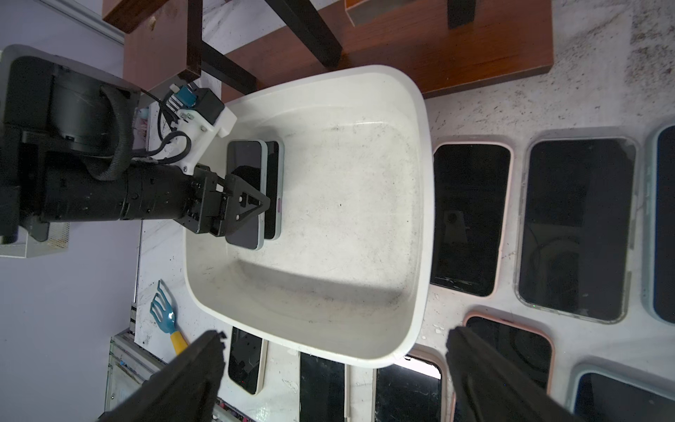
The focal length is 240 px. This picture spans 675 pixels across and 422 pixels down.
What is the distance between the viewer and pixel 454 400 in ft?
0.817

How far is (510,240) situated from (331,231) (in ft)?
0.681

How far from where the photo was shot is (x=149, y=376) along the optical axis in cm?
53.7

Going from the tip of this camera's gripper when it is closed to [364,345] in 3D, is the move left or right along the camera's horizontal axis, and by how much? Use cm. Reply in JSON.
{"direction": "right", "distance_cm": 3.2}

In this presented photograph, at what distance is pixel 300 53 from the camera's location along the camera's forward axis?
0.365 metres

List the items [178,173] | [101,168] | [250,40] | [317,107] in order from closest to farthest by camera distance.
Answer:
[101,168], [178,173], [317,107], [250,40]

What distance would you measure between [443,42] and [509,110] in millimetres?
102

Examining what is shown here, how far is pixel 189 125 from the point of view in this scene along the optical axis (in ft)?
0.872

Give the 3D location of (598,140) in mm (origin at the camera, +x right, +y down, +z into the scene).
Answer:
(236, -56, 210)

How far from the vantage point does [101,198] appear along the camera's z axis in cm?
20.5

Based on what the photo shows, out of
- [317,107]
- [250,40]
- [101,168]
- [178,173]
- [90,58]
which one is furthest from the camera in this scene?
[90,58]

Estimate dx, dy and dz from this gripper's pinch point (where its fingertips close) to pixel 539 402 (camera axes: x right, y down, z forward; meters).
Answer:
(0.046, -0.009, -0.042)

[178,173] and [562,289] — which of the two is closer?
[562,289]

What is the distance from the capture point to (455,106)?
0.891ft

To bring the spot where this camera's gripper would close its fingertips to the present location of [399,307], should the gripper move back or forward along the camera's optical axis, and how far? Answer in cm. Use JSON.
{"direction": "forward", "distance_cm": 18.5}

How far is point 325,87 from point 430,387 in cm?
33.7

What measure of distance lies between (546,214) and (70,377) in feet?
3.182

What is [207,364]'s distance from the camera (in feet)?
0.286

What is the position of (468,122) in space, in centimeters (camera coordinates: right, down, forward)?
(15.1, -8.9, 26.4)

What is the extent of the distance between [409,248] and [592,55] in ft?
0.793

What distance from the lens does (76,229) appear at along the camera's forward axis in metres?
0.542

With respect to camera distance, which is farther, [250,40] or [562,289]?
[250,40]

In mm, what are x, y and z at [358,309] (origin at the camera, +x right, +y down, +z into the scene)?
(33, 123, 309)

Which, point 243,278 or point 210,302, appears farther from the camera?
point 243,278

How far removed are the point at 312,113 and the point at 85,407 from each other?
875mm

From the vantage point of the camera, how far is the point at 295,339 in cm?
26.7

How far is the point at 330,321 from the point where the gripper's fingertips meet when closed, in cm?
21.9
